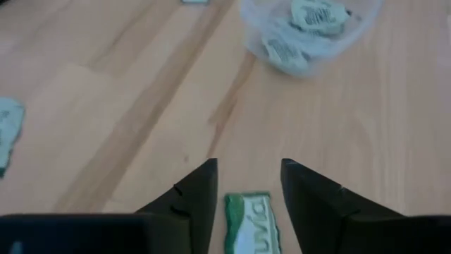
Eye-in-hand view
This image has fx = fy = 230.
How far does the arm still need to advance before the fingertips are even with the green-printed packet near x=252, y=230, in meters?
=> 0.008
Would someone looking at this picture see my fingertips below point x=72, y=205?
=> no
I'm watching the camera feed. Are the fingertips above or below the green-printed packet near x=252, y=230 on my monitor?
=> above
